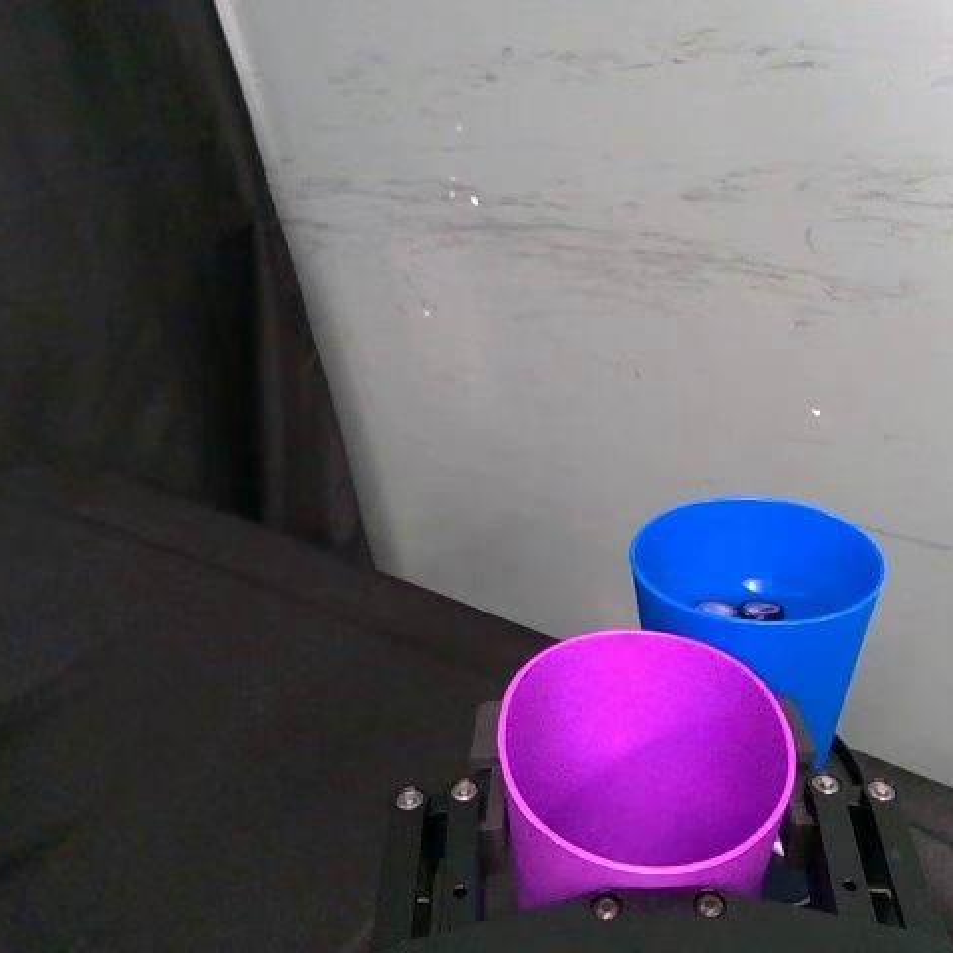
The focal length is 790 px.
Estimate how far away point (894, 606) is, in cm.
62.6
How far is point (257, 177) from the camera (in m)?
0.793
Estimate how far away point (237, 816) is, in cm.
35.1
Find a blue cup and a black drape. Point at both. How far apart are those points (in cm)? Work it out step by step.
Blue cup: at (725, 550), depth ≈ 22.9 cm
Black drape: at (130, 336), depth ≈ 73.1 cm
Offset across the image ≈ 49.1 cm
Depth offset = 73.1 - 22.9 = 50.2 cm
Total distance = sqrt(offset across the image^2 + depth offset^2) = sqrt(49.1^2 + 50.2^2) = 70.2 cm
